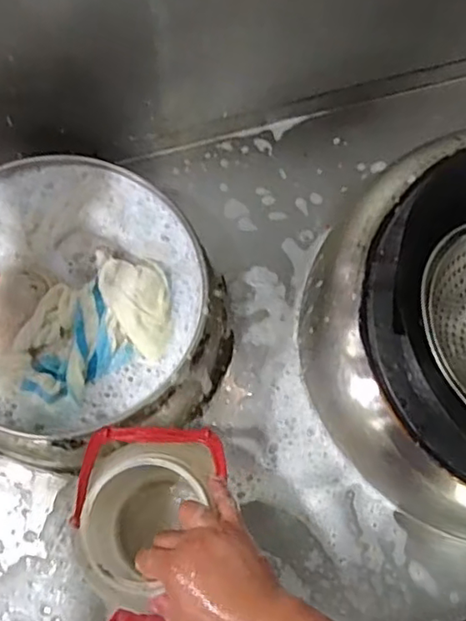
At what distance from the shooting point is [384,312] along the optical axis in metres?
0.711

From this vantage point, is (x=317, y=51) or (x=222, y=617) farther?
(x=317, y=51)

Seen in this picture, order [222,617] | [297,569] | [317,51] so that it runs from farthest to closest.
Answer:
[317,51] → [297,569] → [222,617]

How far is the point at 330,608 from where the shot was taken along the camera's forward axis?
70.6 cm

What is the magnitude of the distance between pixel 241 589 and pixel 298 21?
0.688m

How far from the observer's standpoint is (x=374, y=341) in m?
0.708

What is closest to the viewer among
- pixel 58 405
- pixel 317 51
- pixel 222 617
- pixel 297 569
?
pixel 222 617

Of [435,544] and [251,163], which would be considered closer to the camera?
[435,544]

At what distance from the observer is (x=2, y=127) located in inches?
31.55

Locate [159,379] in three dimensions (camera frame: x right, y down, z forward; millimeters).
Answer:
(-82, 82, 674)

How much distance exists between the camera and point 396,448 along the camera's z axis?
734 mm

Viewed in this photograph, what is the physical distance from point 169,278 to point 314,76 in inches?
15.55

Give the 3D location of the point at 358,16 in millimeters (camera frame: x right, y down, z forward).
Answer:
(159, -361, 847)

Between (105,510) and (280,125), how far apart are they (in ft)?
2.019

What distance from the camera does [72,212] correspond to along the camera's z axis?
2.448 feet

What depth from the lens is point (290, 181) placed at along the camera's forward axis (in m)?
0.938

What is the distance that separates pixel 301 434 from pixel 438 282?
10.09 inches

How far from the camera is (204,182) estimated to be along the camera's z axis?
929mm

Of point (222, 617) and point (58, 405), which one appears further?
point (58, 405)

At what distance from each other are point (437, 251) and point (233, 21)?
15.03 inches

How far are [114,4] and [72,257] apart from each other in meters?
0.275

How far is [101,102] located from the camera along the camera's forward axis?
32.89 inches

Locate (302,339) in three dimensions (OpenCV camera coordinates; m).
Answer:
(0.093, 0.046, 0.822)
